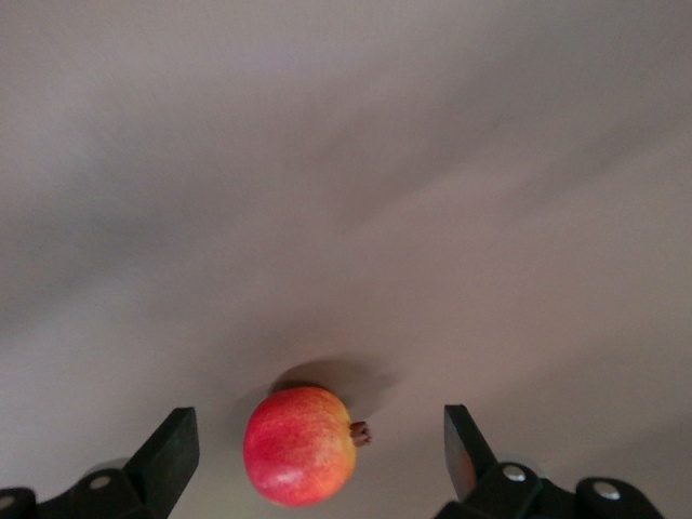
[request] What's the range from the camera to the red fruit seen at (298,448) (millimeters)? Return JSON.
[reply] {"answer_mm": 260}
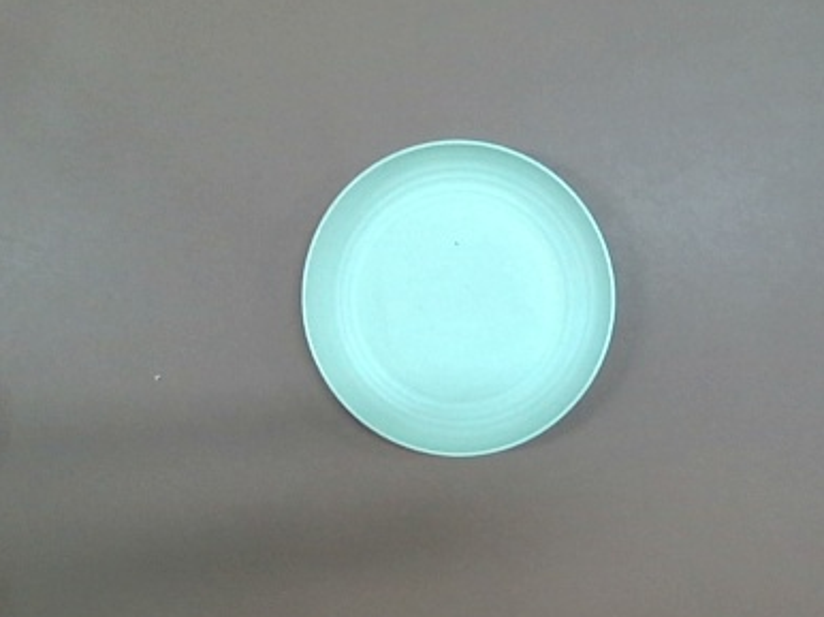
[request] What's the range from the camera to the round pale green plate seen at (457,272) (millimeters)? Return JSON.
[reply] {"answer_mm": 609}
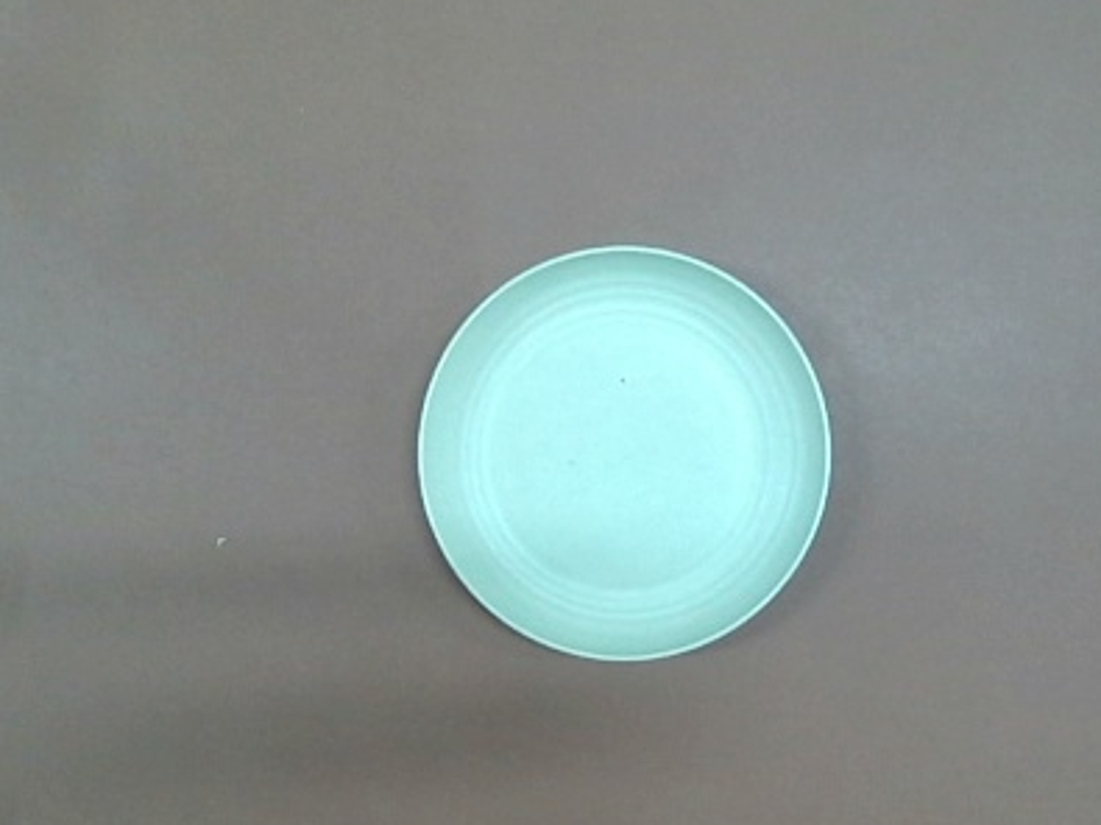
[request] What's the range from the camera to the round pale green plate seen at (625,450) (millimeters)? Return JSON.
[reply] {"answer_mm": 607}
